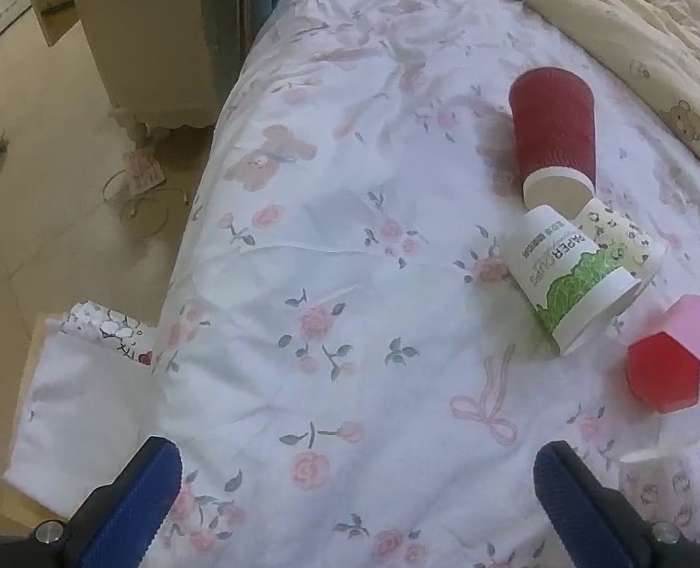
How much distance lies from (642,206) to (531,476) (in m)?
0.314

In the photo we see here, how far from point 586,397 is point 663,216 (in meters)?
0.255

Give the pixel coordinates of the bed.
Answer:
[354,269]

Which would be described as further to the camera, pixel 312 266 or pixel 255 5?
pixel 255 5

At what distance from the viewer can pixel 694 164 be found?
0.393 m

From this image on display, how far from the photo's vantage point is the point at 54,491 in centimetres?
43.5

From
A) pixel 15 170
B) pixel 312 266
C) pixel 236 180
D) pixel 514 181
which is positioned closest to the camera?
pixel 312 266

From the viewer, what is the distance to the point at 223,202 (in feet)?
0.895

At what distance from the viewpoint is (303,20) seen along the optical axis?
0.398m

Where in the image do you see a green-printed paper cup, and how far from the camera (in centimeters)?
[572, 281], 22.4 centimeters

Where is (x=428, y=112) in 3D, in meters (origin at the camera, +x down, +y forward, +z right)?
(-0.154, 0.347, 0.069)

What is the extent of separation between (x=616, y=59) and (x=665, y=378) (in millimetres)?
484

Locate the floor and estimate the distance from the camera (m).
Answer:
(49,193), 0.872 m

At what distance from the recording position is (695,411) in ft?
0.818

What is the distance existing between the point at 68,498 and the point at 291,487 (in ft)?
1.605

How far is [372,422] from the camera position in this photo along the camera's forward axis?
219mm

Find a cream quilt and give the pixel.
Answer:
(693, 59)

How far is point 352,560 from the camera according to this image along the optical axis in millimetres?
178

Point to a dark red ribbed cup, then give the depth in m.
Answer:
(553,126), 0.299 m

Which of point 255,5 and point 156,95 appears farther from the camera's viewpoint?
point 156,95

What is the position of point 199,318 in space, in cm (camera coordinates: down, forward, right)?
(1.8, 22.7, -8.6)

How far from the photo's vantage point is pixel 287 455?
198 mm
